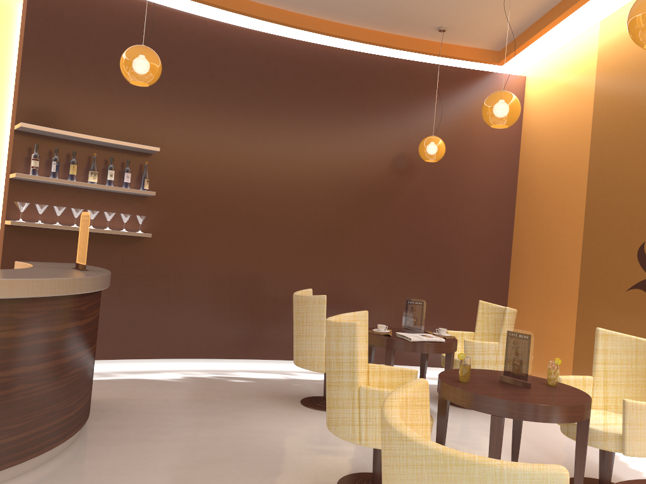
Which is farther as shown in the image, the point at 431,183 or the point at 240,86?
the point at 431,183

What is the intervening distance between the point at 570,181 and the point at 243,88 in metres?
3.63

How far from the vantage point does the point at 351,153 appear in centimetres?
664

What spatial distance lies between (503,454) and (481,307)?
6.61 feet

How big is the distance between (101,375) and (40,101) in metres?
2.66

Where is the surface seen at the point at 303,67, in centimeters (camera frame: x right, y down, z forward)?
(-23, -203, 648)

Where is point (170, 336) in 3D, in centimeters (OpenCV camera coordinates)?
(-162, 100, 596)

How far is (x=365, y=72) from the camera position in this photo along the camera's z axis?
6.67 metres

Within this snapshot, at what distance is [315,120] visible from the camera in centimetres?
652

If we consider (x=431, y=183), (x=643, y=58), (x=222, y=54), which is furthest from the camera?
(x=431, y=183)

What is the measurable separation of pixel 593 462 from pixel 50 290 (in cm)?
392

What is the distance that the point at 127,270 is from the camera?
18.8ft

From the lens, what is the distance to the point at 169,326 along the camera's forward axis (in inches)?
234

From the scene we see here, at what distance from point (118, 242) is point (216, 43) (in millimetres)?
2405

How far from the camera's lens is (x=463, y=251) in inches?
271

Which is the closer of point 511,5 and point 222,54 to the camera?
point 511,5

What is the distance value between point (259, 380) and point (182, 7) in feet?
13.4

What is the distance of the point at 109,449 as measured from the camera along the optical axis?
3.57 metres

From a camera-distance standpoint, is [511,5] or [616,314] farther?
[511,5]

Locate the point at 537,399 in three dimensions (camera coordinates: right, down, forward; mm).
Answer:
(1168, 859, 3041)

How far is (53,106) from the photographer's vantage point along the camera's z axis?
17.3 feet

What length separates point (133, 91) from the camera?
225 inches

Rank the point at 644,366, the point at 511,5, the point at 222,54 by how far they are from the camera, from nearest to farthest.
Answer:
the point at 644,366 < the point at 511,5 < the point at 222,54
